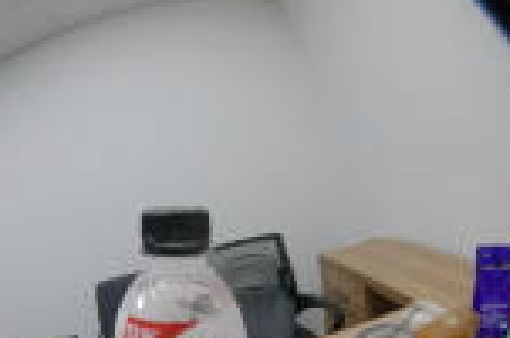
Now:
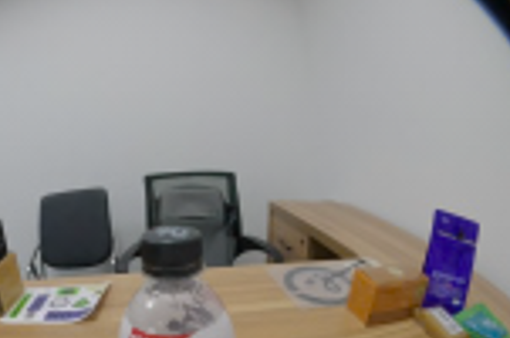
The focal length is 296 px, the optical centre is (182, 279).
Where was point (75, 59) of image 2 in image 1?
[101, 141]
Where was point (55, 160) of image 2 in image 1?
[102, 246]
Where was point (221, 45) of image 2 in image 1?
[237, 103]
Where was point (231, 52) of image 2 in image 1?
[248, 108]
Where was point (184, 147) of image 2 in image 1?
[225, 215]
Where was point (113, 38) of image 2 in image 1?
[132, 115]
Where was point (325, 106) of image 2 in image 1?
[349, 142]
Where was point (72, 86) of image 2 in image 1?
[104, 169]
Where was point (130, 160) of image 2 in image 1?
hidden
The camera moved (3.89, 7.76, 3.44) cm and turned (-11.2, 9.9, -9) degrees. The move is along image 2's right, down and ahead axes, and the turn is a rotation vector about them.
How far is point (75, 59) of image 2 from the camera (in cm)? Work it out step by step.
In image 1: (101, 141)
Lens distortion: too large to triangulate
Depth by eye ~ 125.1 cm
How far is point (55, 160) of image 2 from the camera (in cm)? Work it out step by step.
In image 1: (102, 246)
Lens distortion: too large to triangulate
Depth by eye ~ 149.6 cm
